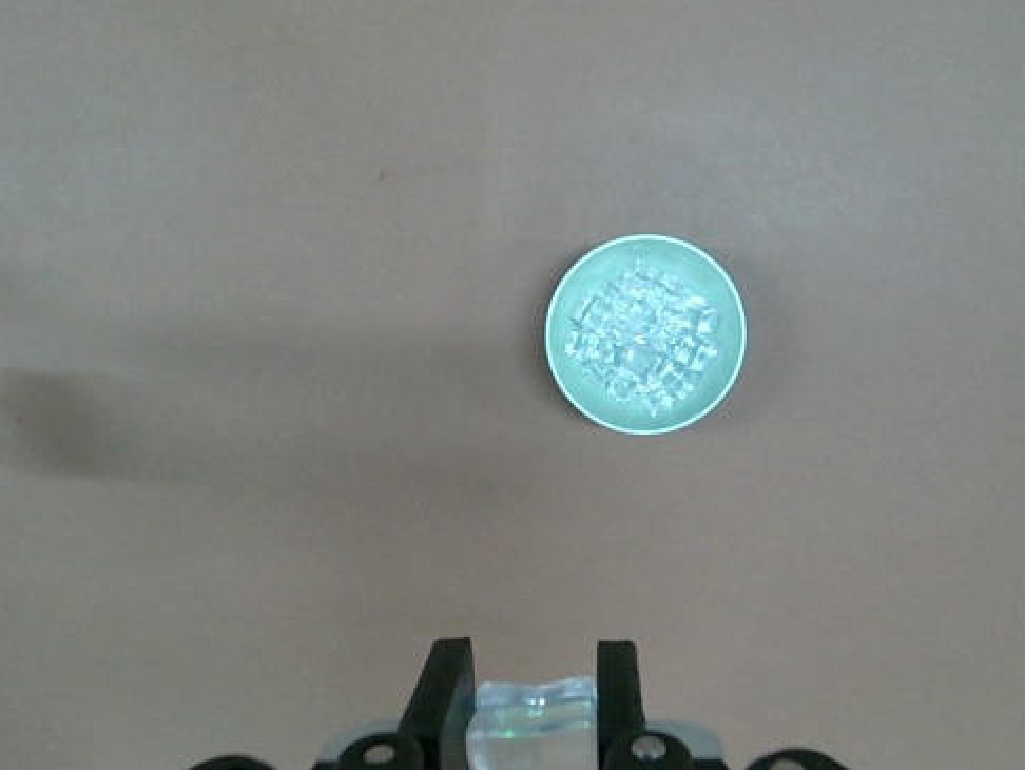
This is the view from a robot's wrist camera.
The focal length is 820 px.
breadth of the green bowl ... 13.8 cm
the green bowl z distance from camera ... 57.3 cm
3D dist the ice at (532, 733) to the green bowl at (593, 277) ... 45.6 cm
